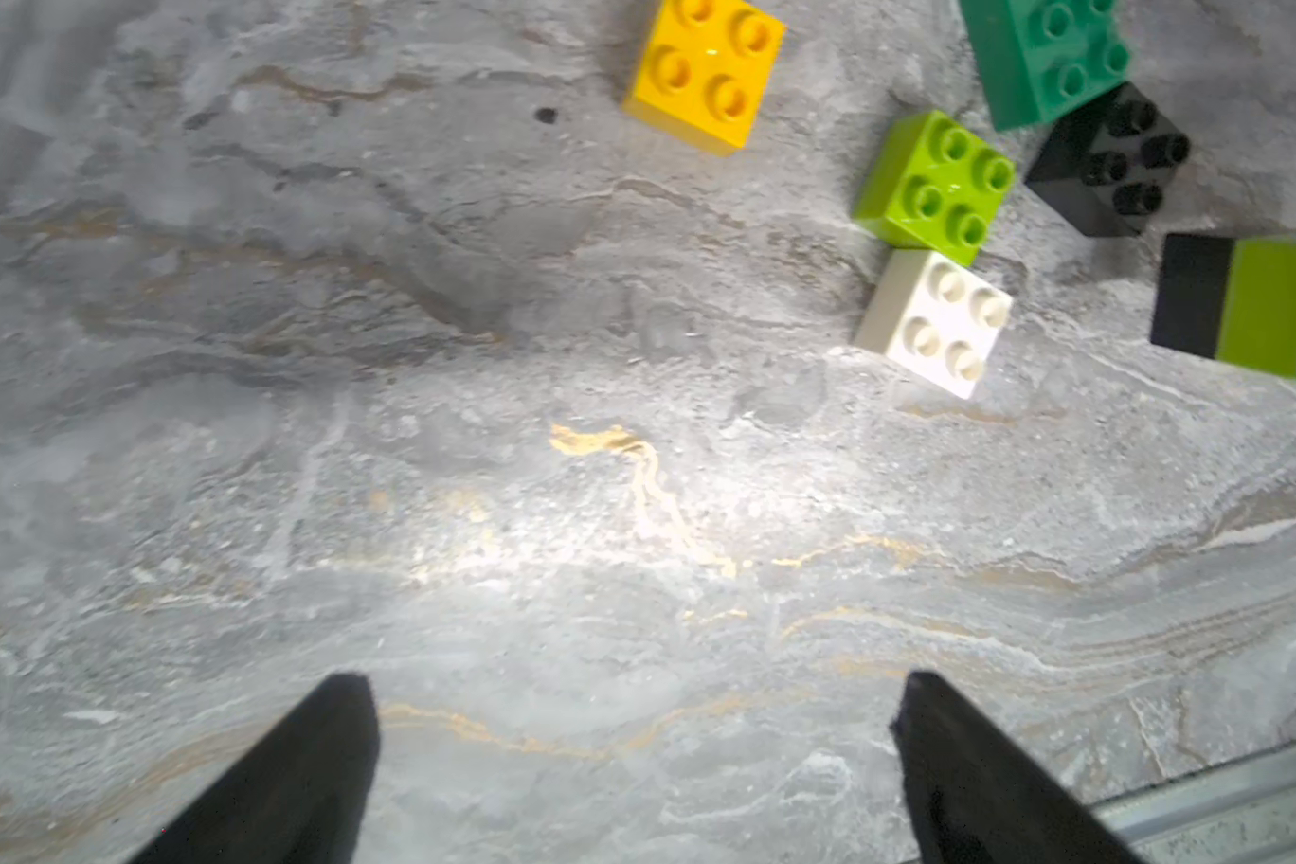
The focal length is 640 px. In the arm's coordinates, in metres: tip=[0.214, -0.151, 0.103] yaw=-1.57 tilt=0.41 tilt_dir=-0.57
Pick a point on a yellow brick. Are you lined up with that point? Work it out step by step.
Yellow brick: pixel (711, 48)
Spot straight below the gripper: (563, 498)
Error right in the image ≈ 0.037 m
Error up in the image ≈ 0.114 m
Image right, in the arm's axes = (cos(yaw), sin(yaw)) = (cos(-1.57), sin(-1.57)) = (0.001, -1.000)
Image up, in the arm's axes = (-sin(yaw), cos(yaw)) = (1.000, 0.001)
Move = error right × image right + error up × image up = 0.037 × (0.001, -1.000) + 0.114 × (1.000, 0.001) = (0.114, -0.037) m
Target = tip + move = (0.214, -0.151) + (0.114, -0.037) = (0.328, -0.188) m
Distance to move = √(0.114² + (-0.037)²) = 0.120 m
Lined up (within 0.02 m)? 0.120 ≥ 0.02, so no
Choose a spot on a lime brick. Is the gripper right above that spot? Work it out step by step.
Lime brick: pixel (938, 183)
Spot straight below the gripper: (563, 498)
Error right in the image ≈ 0.104 m
Error up in the image ≈ 0.084 m
Image right, in the arm's axes = (cos(yaw), sin(yaw)) = (cos(-1.57), sin(-1.57)) = (0.001, -1.000)
Image up, in the arm's axes = (-sin(yaw), cos(yaw)) = (1.000, 0.001)
Move = error right × image right + error up × image up = 0.104 × (0.001, -1.000) + 0.084 × (1.000, 0.001) = (0.084, -0.104) m
Target = tip + move = (0.214, -0.151) + (0.084, -0.104) = (0.298, -0.255) m
Distance to move = √(0.084² + (-0.104)²) = 0.134 m
Lined up (within 0.02 m)? 0.134 ≥ 0.02, so no
